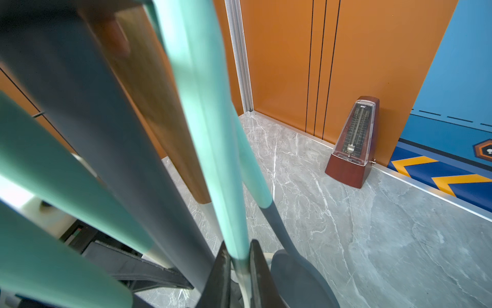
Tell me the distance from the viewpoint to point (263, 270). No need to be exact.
3 inches
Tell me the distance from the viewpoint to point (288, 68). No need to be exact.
24 inches
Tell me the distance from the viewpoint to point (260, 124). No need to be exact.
30 inches
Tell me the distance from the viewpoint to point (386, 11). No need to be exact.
14 inches
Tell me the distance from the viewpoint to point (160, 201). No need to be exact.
3 inches
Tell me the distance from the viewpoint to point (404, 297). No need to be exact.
11 inches
